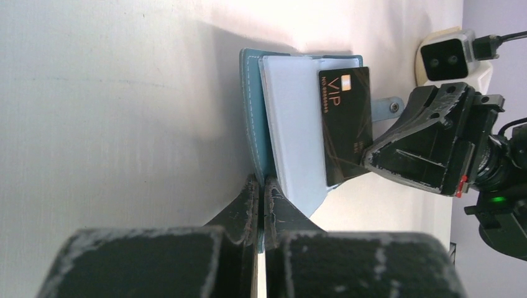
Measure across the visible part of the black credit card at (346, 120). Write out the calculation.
Actual size ≈ 8.3 cm
Endpoints: (343, 70), (351, 178)
Apparent size = √((351 − 343)² + (178 − 70)²) = 108 px
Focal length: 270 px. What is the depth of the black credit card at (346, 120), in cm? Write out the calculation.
Depth = focal length × actual size ÷ apparent size = 270 × 8.3 ÷ 108 = 20.8 cm
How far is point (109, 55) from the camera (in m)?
0.097
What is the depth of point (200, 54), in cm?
12.5
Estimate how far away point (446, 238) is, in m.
0.597
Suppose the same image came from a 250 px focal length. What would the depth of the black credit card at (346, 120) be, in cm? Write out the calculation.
Depth = focal length × actual size ÷ apparent size = 250 × 8.3 ÷ 108 = 19.2 cm
